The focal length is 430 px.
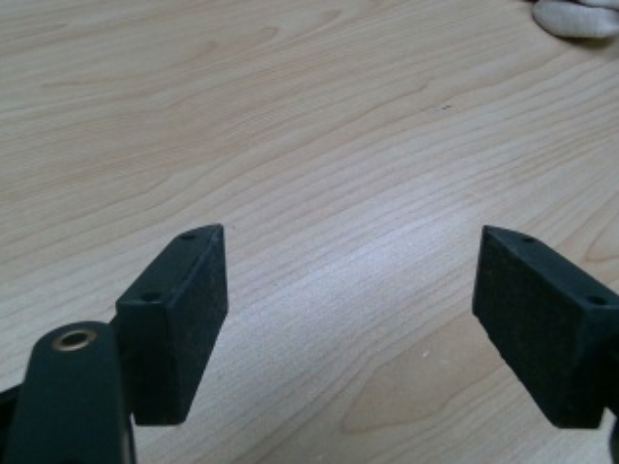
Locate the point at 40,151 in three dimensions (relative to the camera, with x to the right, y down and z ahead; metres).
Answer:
(-0.129, -0.038, 0.203)

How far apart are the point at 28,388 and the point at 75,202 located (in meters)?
0.149

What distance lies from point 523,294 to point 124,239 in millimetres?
152

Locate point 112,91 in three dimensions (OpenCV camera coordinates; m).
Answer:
(-0.107, -0.077, 0.231)

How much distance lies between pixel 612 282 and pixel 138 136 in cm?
22.7

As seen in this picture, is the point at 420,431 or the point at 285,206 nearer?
the point at 420,431

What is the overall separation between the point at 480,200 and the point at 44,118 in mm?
221

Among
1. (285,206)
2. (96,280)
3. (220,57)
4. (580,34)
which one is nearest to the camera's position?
(96,280)

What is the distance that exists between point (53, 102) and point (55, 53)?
1.79 inches

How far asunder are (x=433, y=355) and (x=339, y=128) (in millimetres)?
125

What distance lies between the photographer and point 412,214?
193 mm

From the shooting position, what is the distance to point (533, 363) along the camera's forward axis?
81mm

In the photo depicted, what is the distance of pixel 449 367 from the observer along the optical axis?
153mm

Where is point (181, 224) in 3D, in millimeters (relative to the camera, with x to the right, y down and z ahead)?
(-55, -3, 183)

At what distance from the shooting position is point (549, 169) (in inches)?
8.45

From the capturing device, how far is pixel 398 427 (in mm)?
141

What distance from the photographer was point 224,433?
0.449ft

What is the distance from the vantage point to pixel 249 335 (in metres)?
0.156

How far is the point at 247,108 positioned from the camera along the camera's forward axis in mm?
229

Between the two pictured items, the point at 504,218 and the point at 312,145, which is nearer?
the point at 504,218

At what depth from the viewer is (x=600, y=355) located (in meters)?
0.069

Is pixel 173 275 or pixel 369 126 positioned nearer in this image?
pixel 173 275

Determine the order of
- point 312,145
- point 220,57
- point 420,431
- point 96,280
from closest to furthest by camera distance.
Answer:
point 420,431
point 96,280
point 312,145
point 220,57
